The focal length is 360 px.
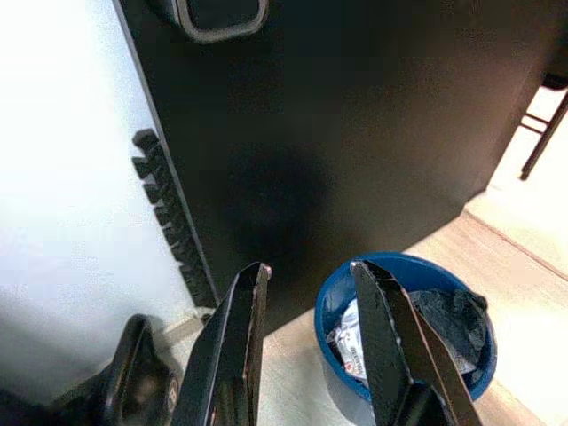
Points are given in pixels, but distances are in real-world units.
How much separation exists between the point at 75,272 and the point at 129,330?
0.464 feet

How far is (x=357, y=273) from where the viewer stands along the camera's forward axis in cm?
11.1

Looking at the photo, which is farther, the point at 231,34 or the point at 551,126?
the point at 551,126

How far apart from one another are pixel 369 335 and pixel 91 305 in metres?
0.675

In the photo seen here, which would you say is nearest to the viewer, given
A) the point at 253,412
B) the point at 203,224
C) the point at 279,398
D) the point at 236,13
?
the point at 253,412

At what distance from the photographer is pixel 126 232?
0.589 meters

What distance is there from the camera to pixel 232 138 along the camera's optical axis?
0.442m

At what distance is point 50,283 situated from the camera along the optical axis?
0.569m

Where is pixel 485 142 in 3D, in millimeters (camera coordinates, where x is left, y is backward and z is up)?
(-499, -917, 180)

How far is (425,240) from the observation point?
42.45 inches

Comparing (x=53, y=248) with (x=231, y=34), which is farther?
(x=53, y=248)

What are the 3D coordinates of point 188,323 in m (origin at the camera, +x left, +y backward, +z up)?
(0.220, -0.838, -0.248)

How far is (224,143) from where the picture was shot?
440 millimetres

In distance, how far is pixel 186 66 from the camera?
35.3cm

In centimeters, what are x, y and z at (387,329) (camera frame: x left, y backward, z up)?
(-2.3, -8.2, -2.6)

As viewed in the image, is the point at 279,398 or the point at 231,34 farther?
the point at 279,398

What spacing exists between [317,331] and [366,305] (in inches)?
21.39

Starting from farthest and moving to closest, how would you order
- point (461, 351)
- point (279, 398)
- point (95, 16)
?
1. point (279, 398)
2. point (461, 351)
3. point (95, 16)

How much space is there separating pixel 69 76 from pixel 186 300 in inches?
20.15

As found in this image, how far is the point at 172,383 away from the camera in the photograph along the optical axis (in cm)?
72.4

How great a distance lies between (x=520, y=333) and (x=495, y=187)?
0.543 metres

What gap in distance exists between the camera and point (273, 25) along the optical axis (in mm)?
373

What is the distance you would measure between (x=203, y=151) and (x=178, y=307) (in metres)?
0.474
